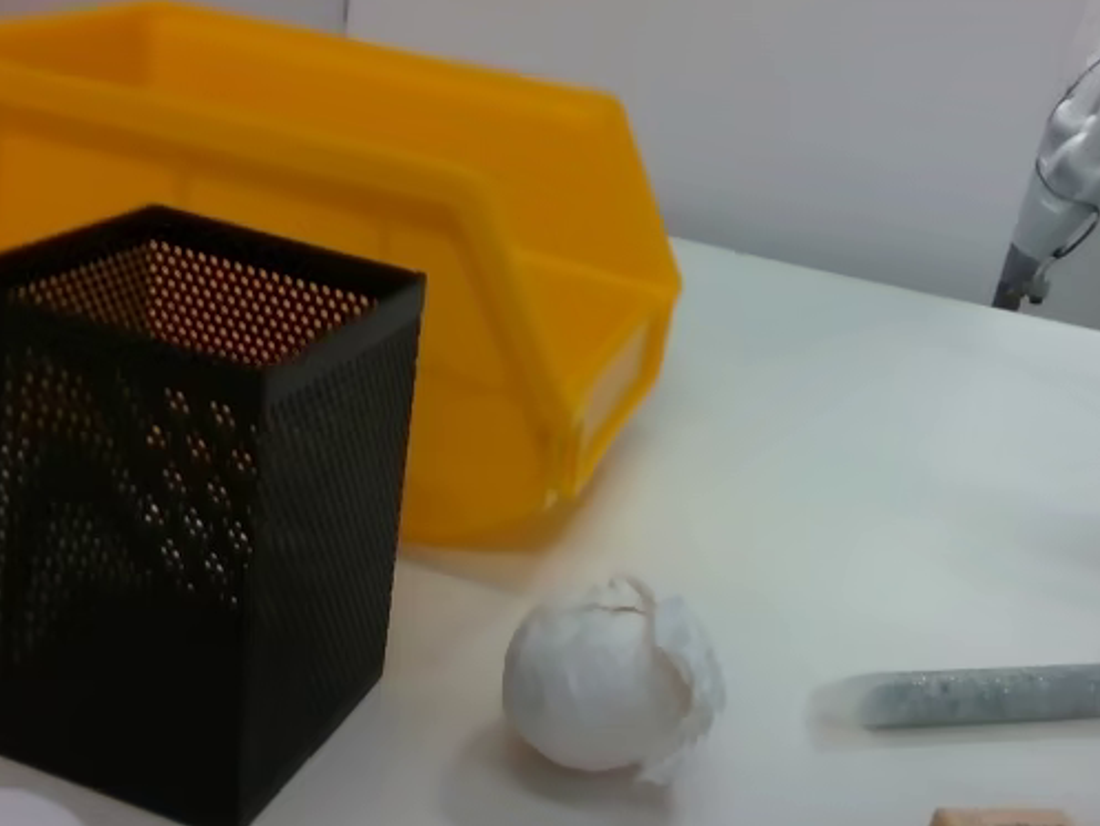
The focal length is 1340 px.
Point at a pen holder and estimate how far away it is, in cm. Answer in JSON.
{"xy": [178, 388], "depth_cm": 24.7}
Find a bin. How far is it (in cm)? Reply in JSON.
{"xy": [94, 145], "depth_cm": 37.5}
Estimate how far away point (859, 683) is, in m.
0.367
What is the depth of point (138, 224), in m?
0.310
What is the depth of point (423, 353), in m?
0.376
